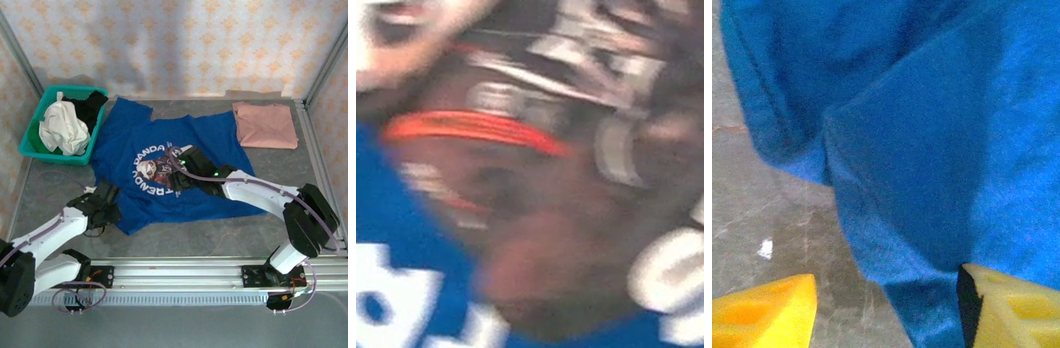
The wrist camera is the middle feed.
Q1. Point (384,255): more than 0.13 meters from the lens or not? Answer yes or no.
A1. Yes

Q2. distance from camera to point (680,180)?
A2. The scene depth at point (680,180) is 0.195 meters.

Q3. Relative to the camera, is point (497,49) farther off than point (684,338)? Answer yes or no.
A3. Yes

